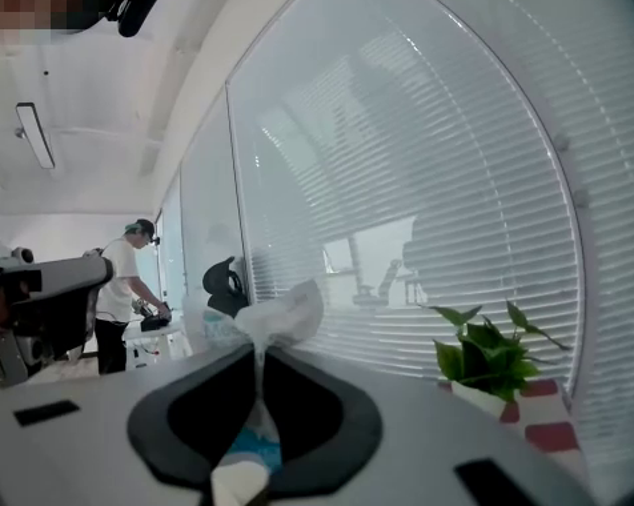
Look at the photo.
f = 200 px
How far from the camera would you say the spot at x=366, y=157 is?
(A) 0.55 m (B) 1.09 m (C) 2.14 m

(A) 0.55 m

How far away from the viewer does the spot at x=164, y=252 sit?
(A) 1.06 m (B) 0.49 m (C) 2.32 m

(C) 2.32 m

The spot at x=276, y=116 is how far from the camera?
(A) 3.07 m (B) 1.53 m (C) 6.17 m (D) 0.76 m

(D) 0.76 m

Is the spot at x=149, y=136 more in the foreground than the spot at x=144, y=265?
(A) No (B) Yes

(B) Yes

Quick one: the spot at x=95, y=196 nearer the lens than the spot at x=402, y=132?
(A) Yes (B) No

(B) No

Straight-line distance, the spot at x=149, y=136 to the spot at x=366, y=157?
(A) 5.72 m (B) 9.88 m (C) 3.31 m

(C) 3.31 m

Taking depth into account, what's the distance between the spot at x=402, y=132 and the spot at x=276, y=116?
(A) 0.12 m (B) 0.25 m (C) 0.55 m (D) 1.20 m

(C) 0.55 m

In the actual world, the spot at x=144, y=265 is how far from the spot at x=95, y=196?
(A) 1.57 m (B) 2.98 m (C) 0.44 m (D) 0.83 m

(A) 1.57 m

